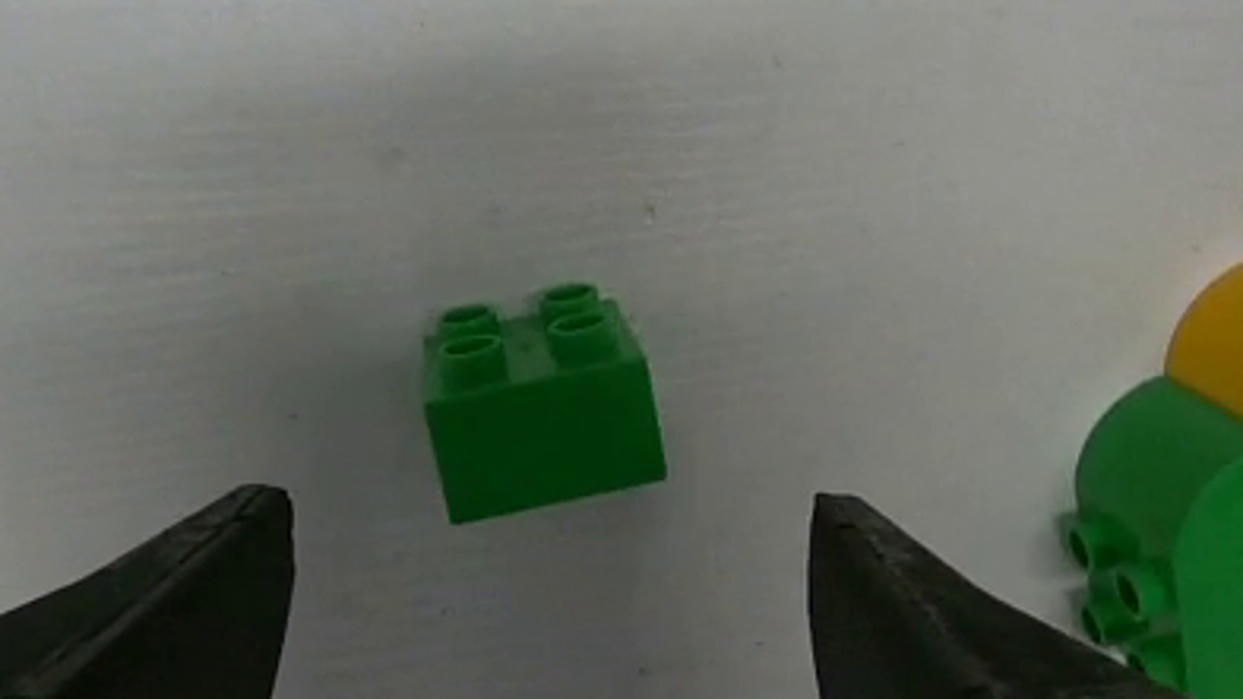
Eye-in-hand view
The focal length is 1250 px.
Which horizontal direction in the image must a gripper holding the rounded green brick at pixel [1184, 536] go to deliver it to the dark green brick at pixel [542, 406], right or left?

left

If the arm must grab whichever item is horizontally nearer the right edge of the image, which does it take, the rounded green brick at pixel [1184, 536] or the dark green brick at pixel [542, 406]?

the rounded green brick

To drag a selection box from the center of the rounded green brick at pixel [1184, 536] to the center of the dark green brick at pixel [542, 406] in top-origin pixel coordinates, would the y displacement be positive or negative?

negative

